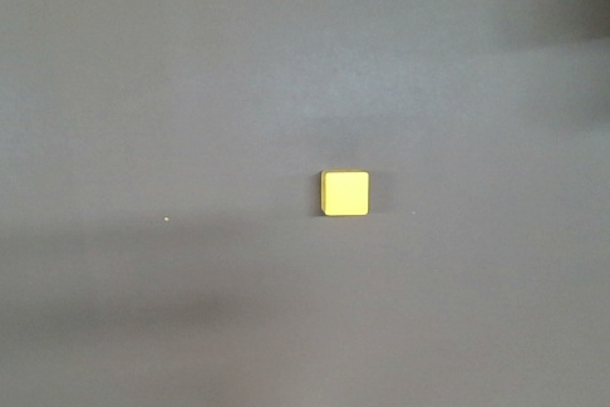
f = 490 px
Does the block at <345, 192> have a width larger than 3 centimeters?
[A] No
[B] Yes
[B] Yes
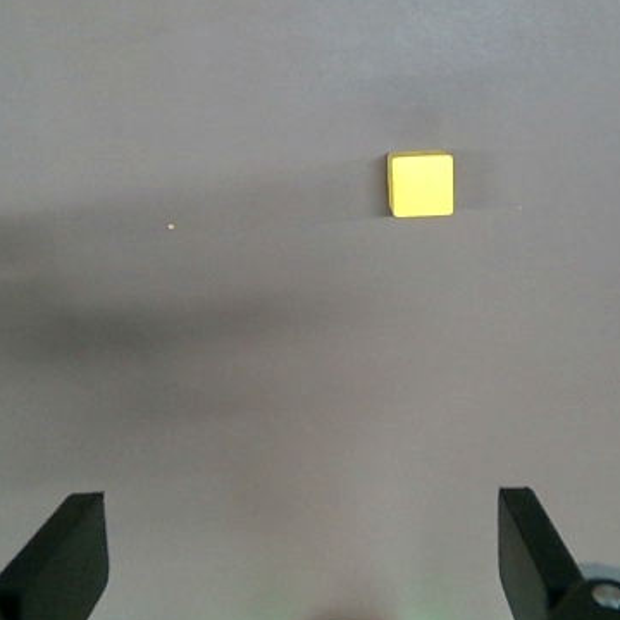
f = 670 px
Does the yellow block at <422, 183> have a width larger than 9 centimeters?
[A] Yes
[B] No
[B] No
